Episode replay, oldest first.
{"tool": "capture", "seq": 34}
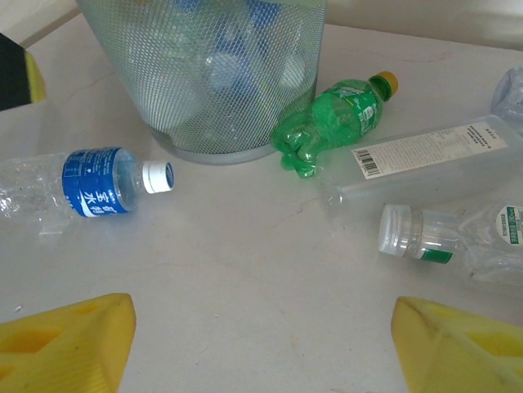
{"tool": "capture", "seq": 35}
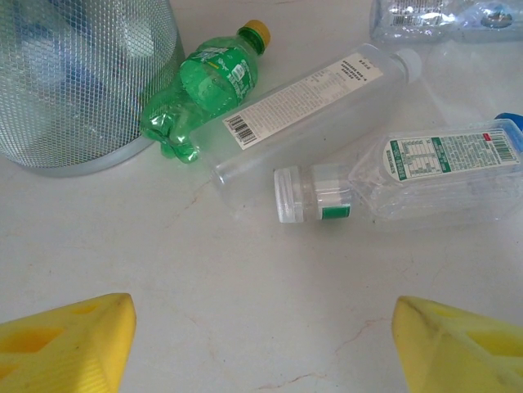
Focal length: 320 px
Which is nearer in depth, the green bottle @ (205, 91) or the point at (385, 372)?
point at (385, 372)
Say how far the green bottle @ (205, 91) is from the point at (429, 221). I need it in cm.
20.3
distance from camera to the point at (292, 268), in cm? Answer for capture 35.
23.6
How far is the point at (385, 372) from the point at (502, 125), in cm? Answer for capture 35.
17.3
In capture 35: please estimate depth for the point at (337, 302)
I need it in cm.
22.1
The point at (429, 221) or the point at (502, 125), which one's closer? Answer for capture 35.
point at (502, 125)
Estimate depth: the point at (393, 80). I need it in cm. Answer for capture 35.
24.6
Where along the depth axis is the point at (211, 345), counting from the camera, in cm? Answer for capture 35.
21.7
